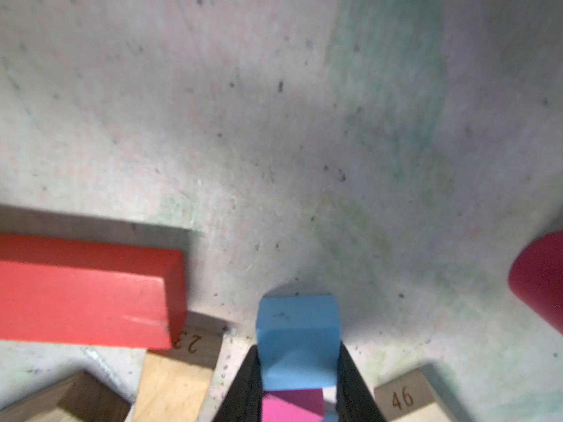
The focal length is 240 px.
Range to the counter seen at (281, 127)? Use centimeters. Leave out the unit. 6.7
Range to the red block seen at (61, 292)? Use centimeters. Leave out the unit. 7.2
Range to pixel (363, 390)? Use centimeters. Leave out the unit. 6.7
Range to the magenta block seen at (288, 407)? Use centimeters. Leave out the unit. 9.1
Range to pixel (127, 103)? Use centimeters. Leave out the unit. 6.6
